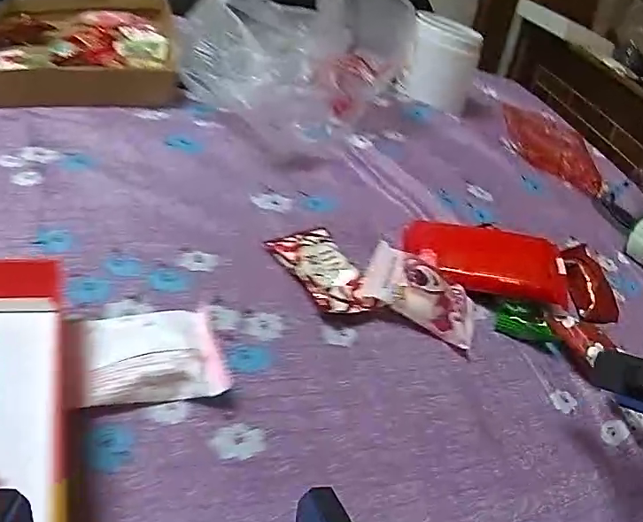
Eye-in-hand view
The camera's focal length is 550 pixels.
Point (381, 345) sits 28.7 cm from the camera.
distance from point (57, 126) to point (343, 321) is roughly 27.2 cm
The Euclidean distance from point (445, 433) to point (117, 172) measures 26.5 cm.
